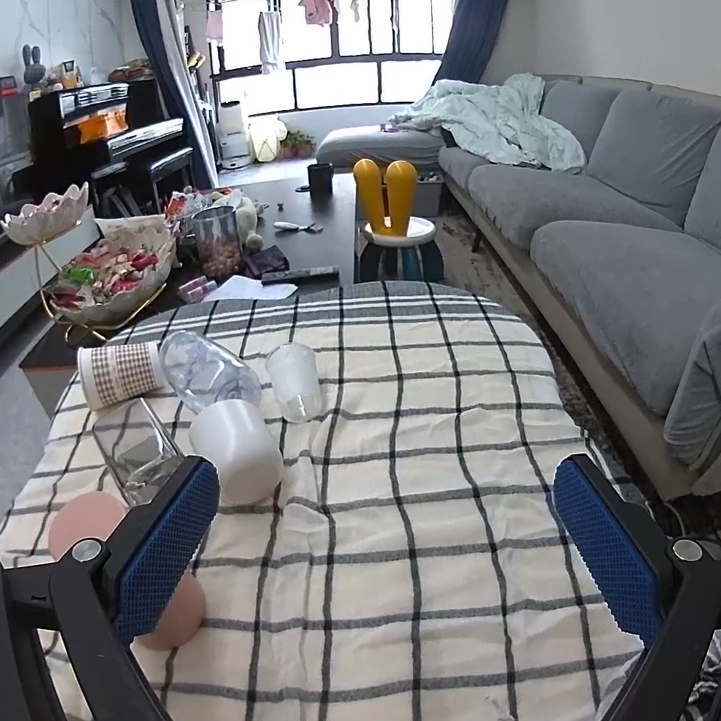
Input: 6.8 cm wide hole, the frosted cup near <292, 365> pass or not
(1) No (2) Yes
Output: 2
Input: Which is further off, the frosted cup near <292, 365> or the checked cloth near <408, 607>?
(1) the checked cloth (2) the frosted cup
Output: 2
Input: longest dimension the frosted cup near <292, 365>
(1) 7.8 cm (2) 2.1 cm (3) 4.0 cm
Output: 1
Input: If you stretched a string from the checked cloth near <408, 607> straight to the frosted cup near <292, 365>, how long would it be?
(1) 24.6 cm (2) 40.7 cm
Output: 1
